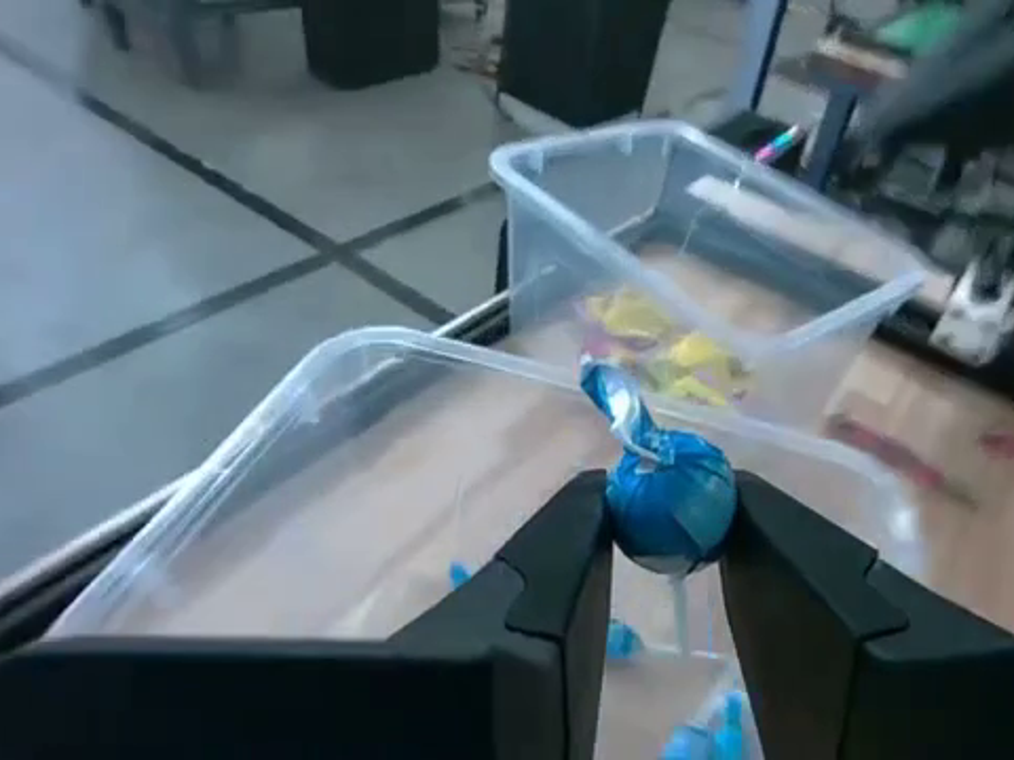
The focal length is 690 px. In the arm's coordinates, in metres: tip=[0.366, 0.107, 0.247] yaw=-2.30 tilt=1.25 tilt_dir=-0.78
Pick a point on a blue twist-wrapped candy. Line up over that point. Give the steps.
Blue twist-wrapped candy: pixel (668, 503)
Spot straight below the gripper: (674, 505)
Gap right in the picture ~ -0.004 m
Gap up in the picture ~ -0.013 m
Picture right, in the arm's axes = (cos(yaw), sin(yaw)) = (cos(-2.30), sin(-2.30)) = (-0.666, -0.746)
Picture up, in the arm's axes = (-sin(yaw), cos(yaw)) = (0.746, -0.666)
Move = gap right * picture right + gap up * picture up = -0.004 * (-0.666, -0.746) + (-0.013) * (0.746, -0.666) = (-0.007, 0.012) m
Goal = tip + move = (0.366, 0.107) + (-0.007, 0.012) = (0.359, 0.119) m
Length of the move = sqrt((-0.007)**2 + 0.012**2) = 0.014 m
Lined up to begin with (within 0.02 m)? 0.014 < 0.02, so yes
